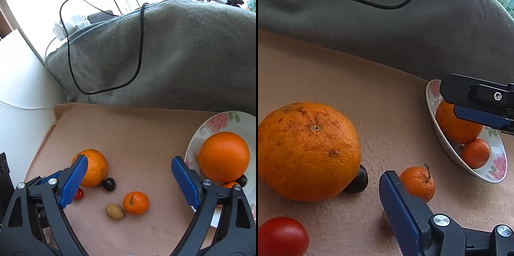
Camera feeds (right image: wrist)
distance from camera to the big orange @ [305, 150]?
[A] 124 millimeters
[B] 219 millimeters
A

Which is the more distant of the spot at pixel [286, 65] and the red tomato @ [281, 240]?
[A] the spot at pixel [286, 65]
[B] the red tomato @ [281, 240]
A

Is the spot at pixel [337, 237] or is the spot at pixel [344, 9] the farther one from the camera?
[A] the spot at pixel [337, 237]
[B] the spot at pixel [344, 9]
B

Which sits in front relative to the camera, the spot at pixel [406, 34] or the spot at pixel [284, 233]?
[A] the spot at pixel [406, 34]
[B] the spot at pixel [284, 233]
B

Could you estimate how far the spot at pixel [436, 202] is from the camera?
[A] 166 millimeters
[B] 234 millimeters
B

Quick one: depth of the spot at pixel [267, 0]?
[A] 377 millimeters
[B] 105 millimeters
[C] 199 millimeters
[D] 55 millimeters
C

